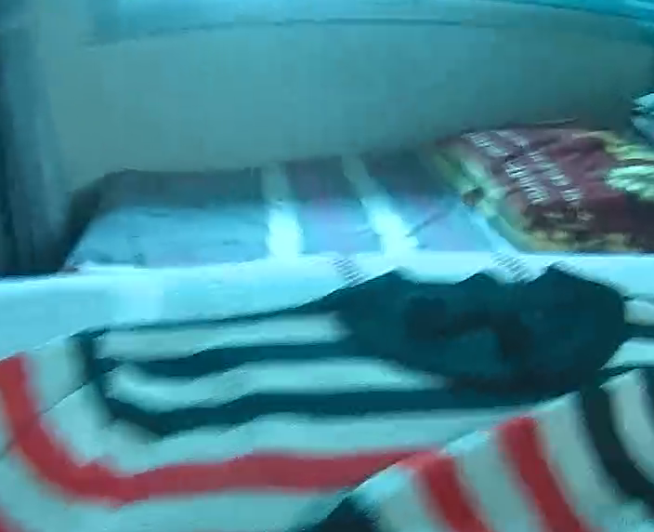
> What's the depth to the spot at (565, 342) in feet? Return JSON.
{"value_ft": 1.0}
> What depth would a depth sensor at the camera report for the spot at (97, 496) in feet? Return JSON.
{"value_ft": 0.7}
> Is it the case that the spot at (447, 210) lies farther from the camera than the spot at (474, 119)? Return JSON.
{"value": false}
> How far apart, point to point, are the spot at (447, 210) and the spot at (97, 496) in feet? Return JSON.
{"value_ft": 4.2}
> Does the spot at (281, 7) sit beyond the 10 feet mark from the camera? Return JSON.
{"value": false}
